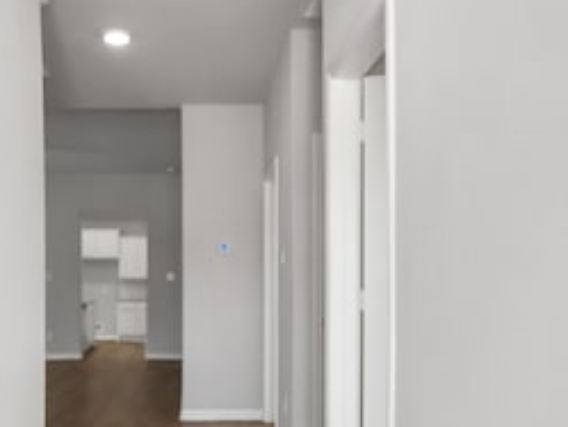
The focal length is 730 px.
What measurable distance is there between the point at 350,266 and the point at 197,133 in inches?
124

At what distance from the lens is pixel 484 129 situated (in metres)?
1.50

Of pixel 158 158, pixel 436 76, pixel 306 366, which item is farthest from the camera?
pixel 158 158

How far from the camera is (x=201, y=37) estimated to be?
14.7 feet

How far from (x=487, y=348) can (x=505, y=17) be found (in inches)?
24.0

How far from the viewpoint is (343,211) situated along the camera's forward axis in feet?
10.3

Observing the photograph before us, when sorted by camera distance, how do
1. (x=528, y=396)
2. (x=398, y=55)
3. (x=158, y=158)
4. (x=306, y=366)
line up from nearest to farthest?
(x=528, y=396)
(x=398, y=55)
(x=306, y=366)
(x=158, y=158)

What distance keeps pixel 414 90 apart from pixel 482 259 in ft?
2.13

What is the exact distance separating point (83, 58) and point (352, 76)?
2.32 meters

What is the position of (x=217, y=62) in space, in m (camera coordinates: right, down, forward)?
(-0.46, -0.98, 4.95)

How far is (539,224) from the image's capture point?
4.09 ft

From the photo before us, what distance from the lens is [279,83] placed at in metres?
4.88

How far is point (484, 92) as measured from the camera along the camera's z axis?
151 centimetres

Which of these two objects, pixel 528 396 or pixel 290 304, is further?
pixel 290 304

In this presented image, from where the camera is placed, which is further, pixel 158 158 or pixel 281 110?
pixel 158 158

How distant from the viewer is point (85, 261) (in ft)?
44.3

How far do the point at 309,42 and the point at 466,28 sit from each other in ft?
8.99

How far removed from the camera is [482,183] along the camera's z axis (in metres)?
1.50

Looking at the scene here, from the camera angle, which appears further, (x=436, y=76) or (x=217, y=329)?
(x=217, y=329)

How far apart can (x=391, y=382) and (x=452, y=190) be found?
2.17 feet

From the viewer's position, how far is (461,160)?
1.62 m

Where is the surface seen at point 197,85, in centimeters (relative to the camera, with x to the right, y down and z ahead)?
(-66, -92, 547)

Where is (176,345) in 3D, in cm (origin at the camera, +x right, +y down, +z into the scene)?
(-164, 202, 1082)
